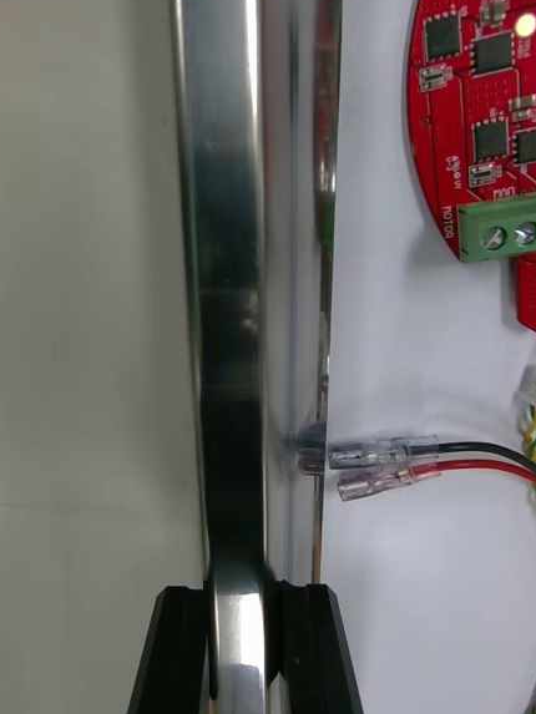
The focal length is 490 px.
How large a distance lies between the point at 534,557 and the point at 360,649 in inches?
2.03

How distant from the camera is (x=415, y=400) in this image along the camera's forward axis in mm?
108

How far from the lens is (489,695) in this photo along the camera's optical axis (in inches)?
5.60

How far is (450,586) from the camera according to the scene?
0.127m

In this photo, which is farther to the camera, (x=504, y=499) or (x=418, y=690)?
(x=418, y=690)

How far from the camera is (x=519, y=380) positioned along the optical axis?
0.108 meters

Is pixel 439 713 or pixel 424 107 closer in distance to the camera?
pixel 424 107

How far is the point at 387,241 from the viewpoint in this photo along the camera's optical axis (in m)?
0.096

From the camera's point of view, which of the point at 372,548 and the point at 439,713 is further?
the point at 439,713

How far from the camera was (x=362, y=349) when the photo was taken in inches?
4.09

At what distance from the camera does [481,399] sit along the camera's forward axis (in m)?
0.108

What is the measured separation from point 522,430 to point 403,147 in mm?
67

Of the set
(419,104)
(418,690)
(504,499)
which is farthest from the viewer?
(418,690)

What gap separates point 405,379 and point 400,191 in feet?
0.126

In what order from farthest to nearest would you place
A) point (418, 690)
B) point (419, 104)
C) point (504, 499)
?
point (418, 690), point (504, 499), point (419, 104)

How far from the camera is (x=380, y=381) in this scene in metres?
0.106

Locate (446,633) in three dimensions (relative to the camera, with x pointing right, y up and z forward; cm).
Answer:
(4.8, -7.5, 13.3)

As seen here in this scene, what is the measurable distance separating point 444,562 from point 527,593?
26mm

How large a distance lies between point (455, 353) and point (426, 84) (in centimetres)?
5.1

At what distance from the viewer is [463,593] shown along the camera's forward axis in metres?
0.128

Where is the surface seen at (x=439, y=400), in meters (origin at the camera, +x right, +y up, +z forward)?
(0.037, -0.010, 0.108)

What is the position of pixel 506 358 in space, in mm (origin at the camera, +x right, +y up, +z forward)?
(51, 0, 106)
